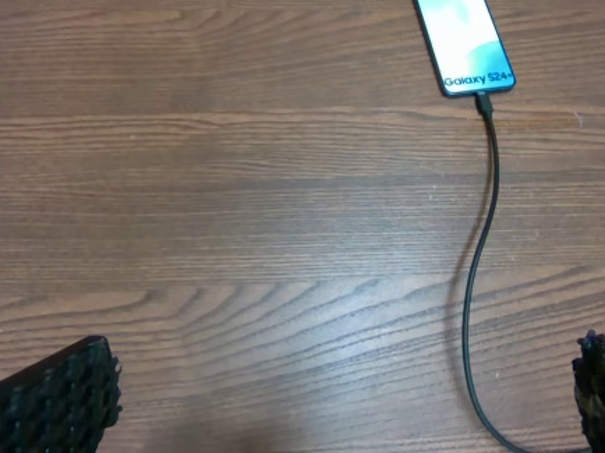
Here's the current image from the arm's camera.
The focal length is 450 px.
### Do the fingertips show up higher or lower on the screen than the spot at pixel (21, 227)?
The fingertips are lower in the photo.

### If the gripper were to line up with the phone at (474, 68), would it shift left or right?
For the phone, it's right.

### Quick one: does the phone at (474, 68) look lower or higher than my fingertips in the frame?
The phone at (474, 68) is higher in the frame.

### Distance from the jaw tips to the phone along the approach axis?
389 millimeters more.

